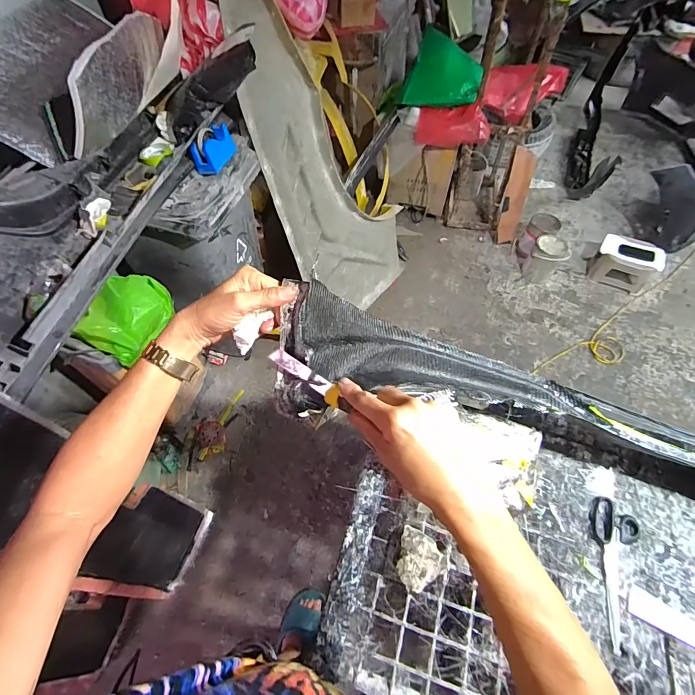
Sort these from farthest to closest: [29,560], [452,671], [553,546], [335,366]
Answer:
1. [553,546]
2. [452,671]
3. [335,366]
4. [29,560]

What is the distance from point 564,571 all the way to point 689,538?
0.261 metres

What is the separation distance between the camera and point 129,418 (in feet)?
1.237

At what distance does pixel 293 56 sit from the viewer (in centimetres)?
125.2

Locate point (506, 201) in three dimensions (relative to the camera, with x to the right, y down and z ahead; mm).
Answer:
(909, -835, 2142)

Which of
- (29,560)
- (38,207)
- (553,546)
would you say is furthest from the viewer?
(38,207)

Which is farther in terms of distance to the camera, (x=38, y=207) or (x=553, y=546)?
(x=38, y=207)

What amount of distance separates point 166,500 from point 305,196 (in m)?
1.206

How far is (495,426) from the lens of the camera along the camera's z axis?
2.229ft

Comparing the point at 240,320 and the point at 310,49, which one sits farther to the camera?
the point at 310,49

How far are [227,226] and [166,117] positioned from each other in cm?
36.7

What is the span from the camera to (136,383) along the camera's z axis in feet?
1.253

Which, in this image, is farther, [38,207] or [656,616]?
[38,207]

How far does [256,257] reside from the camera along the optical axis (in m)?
1.622

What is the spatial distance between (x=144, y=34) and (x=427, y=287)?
5.145ft

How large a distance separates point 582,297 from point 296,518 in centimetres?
187.4

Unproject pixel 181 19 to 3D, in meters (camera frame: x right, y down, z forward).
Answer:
(-0.519, -1.026, 1.169)

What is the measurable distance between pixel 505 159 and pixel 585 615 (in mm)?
2559

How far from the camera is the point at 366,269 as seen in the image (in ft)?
5.986

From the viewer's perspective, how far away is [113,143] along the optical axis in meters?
1.044

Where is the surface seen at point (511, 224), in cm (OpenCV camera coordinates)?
(96.4, -72.0, 219.6)

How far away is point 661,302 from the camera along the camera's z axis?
6.768ft

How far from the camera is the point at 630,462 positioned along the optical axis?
0.798 meters
